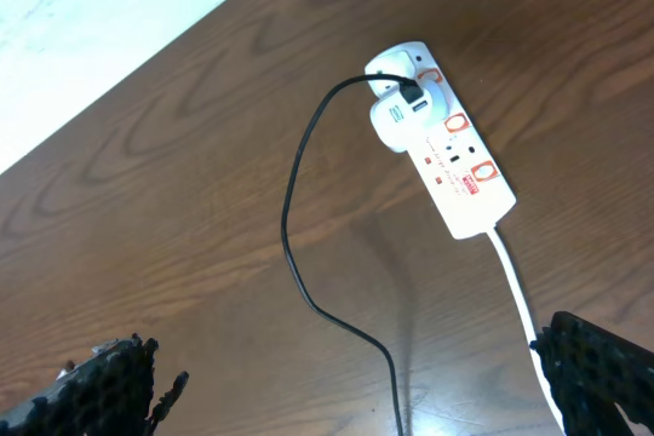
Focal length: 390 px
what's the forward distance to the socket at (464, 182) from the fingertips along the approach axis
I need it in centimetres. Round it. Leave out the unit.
28
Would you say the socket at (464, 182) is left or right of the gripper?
right
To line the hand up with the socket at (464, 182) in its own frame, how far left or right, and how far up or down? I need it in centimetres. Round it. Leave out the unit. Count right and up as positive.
[12, -5]
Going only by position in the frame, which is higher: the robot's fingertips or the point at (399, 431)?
the robot's fingertips
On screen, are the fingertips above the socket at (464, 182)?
no
